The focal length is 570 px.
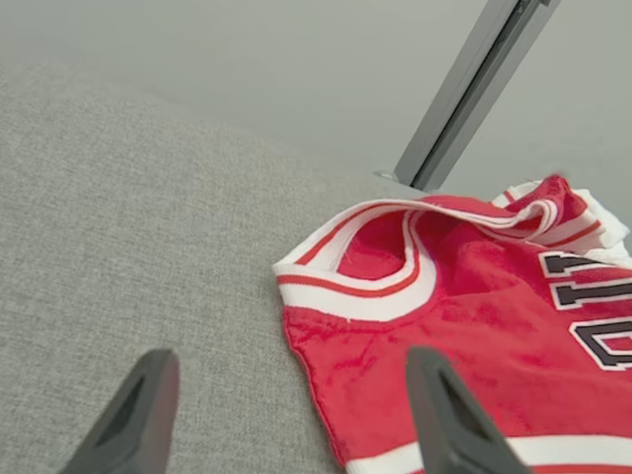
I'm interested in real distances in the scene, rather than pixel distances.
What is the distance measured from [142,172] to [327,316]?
0.374 feet

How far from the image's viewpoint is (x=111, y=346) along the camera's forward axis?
0.550ft

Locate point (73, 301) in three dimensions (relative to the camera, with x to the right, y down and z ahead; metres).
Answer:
(-0.076, 0.020, 0.177)

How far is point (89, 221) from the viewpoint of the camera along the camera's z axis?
0.701 feet

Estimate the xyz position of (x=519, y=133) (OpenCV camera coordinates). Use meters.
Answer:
(0.241, -0.120, 0.699)

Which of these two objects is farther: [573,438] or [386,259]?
[386,259]

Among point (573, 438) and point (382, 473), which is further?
point (573, 438)

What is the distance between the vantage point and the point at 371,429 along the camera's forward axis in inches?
6.54

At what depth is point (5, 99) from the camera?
271 mm

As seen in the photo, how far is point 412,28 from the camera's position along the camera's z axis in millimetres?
634

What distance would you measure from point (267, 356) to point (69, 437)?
0.07 metres

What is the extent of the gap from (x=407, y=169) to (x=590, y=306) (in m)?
0.48

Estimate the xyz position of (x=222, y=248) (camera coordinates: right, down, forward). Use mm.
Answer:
(-37, 5, 231)

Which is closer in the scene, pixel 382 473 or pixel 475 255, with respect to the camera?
pixel 382 473

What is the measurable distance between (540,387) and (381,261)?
0.09 metres

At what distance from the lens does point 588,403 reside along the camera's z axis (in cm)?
19.2

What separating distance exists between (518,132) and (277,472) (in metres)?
0.63

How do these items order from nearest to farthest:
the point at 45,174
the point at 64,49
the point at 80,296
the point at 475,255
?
the point at 80,296, the point at 45,174, the point at 475,255, the point at 64,49

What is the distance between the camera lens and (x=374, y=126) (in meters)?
0.69

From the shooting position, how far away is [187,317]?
0.623 ft

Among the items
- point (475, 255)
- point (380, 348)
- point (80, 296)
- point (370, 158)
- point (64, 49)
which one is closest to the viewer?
point (80, 296)

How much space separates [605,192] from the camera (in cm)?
73.6

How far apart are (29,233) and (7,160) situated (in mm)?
49
